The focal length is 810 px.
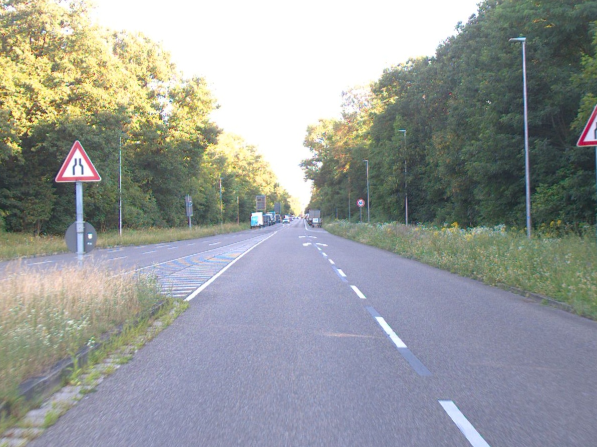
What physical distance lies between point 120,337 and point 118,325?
3.32 feet

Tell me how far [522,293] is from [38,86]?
42.4 metres

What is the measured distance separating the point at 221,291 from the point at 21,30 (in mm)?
44624

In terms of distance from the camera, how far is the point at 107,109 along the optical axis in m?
57.9

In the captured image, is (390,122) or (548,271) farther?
(390,122)

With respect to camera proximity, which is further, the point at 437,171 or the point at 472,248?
the point at 437,171

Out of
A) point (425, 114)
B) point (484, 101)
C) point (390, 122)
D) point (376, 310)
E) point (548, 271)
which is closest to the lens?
point (376, 310)

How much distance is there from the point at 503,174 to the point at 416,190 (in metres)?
30.2

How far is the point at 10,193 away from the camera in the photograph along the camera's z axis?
183ft

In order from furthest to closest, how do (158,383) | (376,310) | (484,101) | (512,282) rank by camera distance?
(484,101) → (512,282) → (376,310) → (158,383)

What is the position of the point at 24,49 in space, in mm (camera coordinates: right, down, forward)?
(-18488, -11215, 54748)

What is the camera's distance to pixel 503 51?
37523 millimetres

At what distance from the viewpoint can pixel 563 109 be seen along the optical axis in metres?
35.6

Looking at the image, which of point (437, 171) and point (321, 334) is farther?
point (437, 171)

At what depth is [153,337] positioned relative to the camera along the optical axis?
1043 cm

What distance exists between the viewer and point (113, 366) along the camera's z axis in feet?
26.8

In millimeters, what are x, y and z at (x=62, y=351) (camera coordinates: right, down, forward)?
(-2354, 1218, 8143)

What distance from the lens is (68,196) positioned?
62.2 metres

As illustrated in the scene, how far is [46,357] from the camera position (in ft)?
24.3

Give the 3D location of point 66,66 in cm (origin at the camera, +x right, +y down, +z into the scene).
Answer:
(-1545, -1004, 5417)

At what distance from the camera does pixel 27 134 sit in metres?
57.7

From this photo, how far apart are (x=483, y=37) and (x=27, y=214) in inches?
1321

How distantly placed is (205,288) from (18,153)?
44.3 metres
